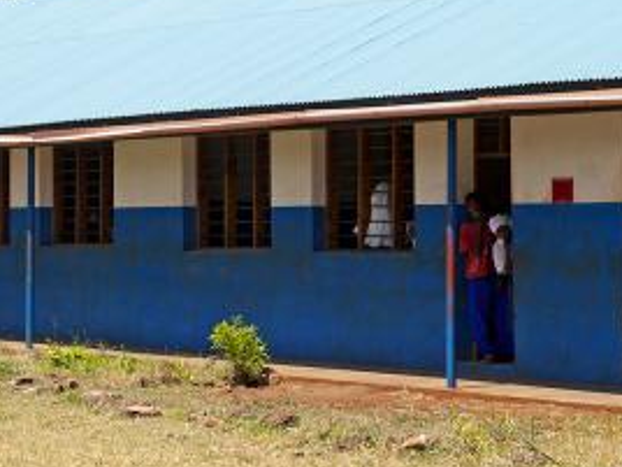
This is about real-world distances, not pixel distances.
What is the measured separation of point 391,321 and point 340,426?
541 cm

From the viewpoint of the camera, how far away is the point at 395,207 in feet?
67.9

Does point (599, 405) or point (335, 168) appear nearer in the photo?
point (599, 405)

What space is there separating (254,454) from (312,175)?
769 centimetres

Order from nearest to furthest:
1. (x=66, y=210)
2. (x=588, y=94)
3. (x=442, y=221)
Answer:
(x=588, y=94) < (x=442, y=221) < (x=66, y=210)

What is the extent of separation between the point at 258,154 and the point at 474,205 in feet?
10.6

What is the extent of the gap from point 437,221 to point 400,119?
1.78m

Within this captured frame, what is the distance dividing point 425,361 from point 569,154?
2544 millimetres

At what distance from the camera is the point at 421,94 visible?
18227 millimetres

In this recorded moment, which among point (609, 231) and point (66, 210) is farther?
point (66, 210)

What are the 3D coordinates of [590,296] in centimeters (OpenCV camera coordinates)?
(234, 52, 1866)

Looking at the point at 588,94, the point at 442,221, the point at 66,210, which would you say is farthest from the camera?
the point at 66,210

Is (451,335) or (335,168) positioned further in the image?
(335,168)

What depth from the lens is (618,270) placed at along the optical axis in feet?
60.5

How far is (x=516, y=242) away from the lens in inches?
759

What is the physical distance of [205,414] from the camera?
1619cm

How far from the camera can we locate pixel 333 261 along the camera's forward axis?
69.4ft

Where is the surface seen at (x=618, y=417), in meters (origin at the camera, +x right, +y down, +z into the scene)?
(2.19, 1.30, 15.97)

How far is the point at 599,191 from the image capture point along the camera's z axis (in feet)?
60.9

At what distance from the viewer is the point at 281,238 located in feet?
71.3

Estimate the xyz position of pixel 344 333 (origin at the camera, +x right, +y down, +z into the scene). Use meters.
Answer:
(0.32, 0.94, 20.94)

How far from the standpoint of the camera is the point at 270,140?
865 inches

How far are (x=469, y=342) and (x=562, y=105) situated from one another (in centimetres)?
420
